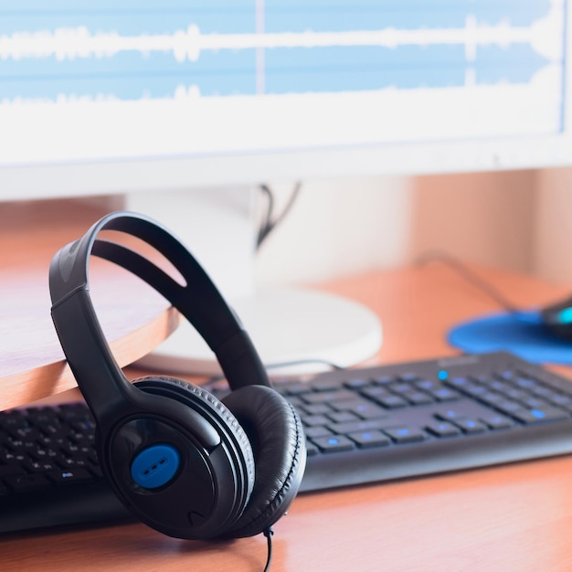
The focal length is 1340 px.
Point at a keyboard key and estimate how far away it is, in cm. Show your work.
Pixel: (539, 415)
Endpoints: (512, 415), (568, 414)
Size in the image = sqrt((568 - 512)^2 + (415 - 414)^2) = 56 px
Physical size: about 3.9 cm
Distance from the camera = focal length * physical size / size in the image = 1340 * 3.9 / 56 = 93.3 cm
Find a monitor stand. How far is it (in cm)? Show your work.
Pixel: (260, 312)
Endpoints: (127, 195), (350, 365)
Size in the image = sqrt((350 - 127)^2 + (365 - 195)^2) = 280 px
Physical size: about 24.6 cm
Distance from the camera = focal length * physical size / size in the image = 1340 * 24.6 / 280 = 117.7 cm
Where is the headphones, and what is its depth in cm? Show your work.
Pixel: (173, 415)
Endpoints: (85, 234), (252, 533)
Size in the image = sqrt((252 - 85)^2 + (533 - 234)^2) = 342 px
Physical size: about 18.7 cm
Distance from the camera = focal length * physical size / size in the image = 1340 * 18.7 / 342 = 73.3 cm
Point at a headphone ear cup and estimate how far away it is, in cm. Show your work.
Pixel: (233, 456)
Endpoints: (185, 381), (235, 520)
Size in the image = sqrt((235 - 185)^2 + (520 - 381)^2) = 148 px
Physical size: about 8.0 cm
Distance from the camera = focal length * physical size / size in the image = 1340 * 8.0 / 148 = 72.4 cm
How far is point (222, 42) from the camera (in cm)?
106.8
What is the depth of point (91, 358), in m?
0.721
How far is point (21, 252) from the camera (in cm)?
104.3
